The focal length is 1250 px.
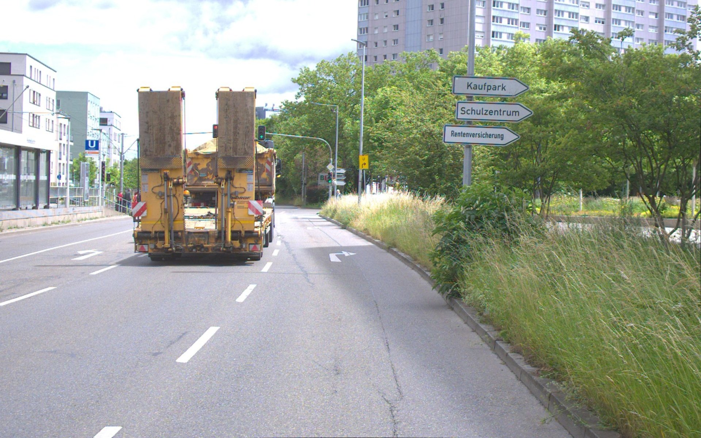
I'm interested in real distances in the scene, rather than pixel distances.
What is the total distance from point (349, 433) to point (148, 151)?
1648 cm

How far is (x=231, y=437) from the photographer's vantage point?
7.96 m

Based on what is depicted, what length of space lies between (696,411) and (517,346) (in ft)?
18.9

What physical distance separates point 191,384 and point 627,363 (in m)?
4.04

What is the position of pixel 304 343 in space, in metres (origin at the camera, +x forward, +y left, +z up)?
(12.94, 0.45, -1.32)

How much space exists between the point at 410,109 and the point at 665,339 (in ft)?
162

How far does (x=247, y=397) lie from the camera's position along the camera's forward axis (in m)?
9.48

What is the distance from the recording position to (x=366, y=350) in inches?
488

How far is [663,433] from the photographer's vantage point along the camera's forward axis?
635cm

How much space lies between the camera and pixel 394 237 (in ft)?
114

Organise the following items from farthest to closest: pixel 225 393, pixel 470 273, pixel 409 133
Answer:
pixel 409 133 > pixel 470 273 > pixel 225 393

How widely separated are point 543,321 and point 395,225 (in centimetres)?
2602

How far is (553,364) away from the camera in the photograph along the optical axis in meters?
9.69

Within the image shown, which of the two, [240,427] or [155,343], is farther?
[155,343]

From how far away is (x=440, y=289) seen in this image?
19.5 metres

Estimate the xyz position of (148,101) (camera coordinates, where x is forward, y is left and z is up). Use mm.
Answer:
(23873, 3809, 2138)

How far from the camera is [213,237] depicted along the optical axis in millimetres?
24419

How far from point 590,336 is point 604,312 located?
4.11 feet

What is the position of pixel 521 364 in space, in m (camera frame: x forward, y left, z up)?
(10.67, -1.48, -1.27)

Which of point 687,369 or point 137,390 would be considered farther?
point 137,390

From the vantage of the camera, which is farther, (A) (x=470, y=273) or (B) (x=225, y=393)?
(A) (x=470, y=273)

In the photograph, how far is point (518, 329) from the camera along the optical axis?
11551 mm

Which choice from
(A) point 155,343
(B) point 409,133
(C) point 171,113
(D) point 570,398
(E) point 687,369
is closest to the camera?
(E) point 687,369
